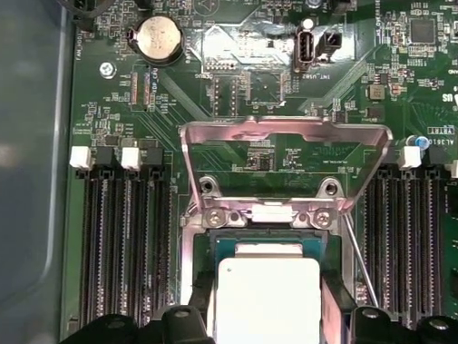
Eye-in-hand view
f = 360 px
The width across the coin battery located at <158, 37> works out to 2.2 centimetres.
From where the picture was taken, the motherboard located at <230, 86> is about 16.7 centimetres away.
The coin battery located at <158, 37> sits 16.1 centimetres from the camera.
